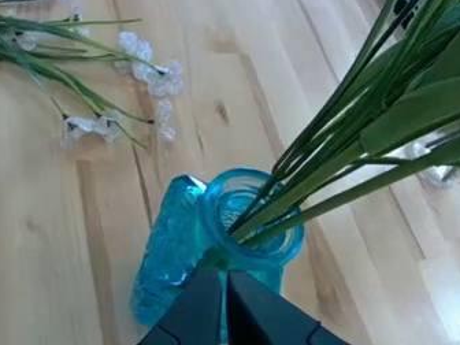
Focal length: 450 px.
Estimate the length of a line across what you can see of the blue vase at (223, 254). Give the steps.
Actual size ~ 6.4 cm
Opposite edges: (152, 231), (282, 274)
Apparent size = sqrt((282 - 152)**2 + (274 - 231)**2) = 137 px
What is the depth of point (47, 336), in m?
0.26
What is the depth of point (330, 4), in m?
0.50
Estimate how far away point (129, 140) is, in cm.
33.4
